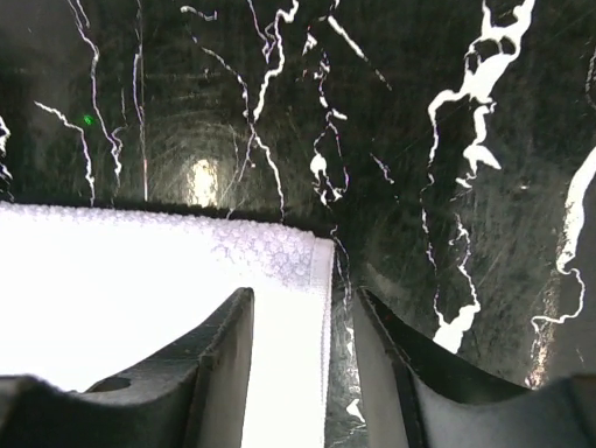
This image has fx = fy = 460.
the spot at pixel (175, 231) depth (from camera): 18.2 cm.
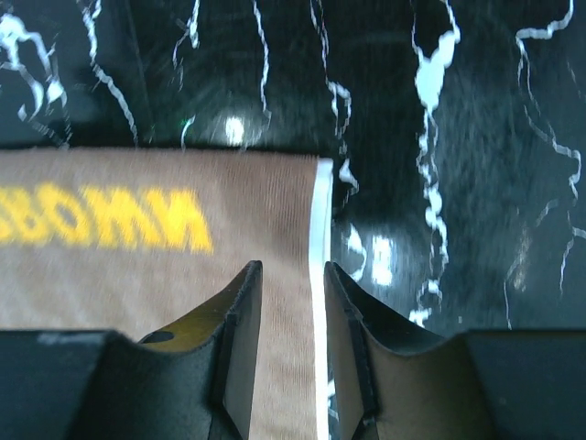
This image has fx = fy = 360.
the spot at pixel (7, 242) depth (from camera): 20.1 cm.
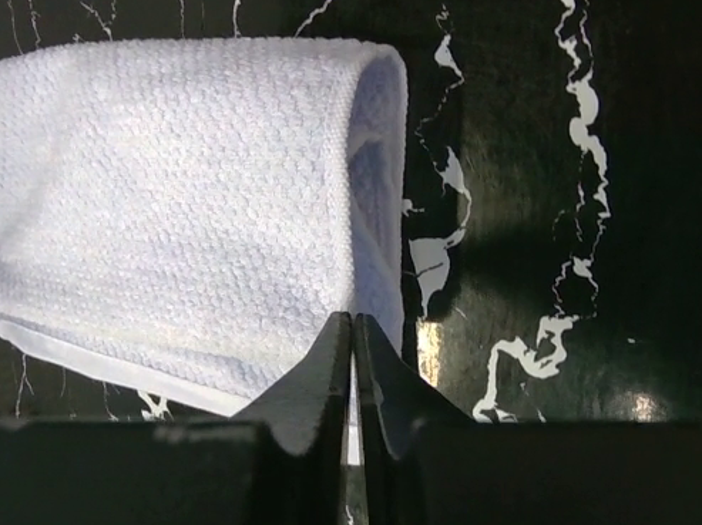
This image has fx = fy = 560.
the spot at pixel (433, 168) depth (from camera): 16.9 cm.
